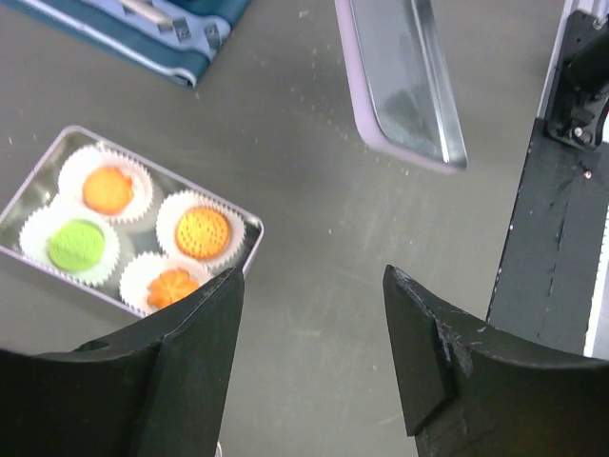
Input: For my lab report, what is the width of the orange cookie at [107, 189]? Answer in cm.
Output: It's about 4.1 cm across.
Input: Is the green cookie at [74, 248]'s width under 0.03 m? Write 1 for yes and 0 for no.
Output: 0
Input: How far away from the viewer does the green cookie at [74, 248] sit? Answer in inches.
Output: It's about 12.8 in away.
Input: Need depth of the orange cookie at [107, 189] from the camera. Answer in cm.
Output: Close to 33.7 cm.
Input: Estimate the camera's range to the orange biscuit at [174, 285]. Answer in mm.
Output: Roughly 333 mm.
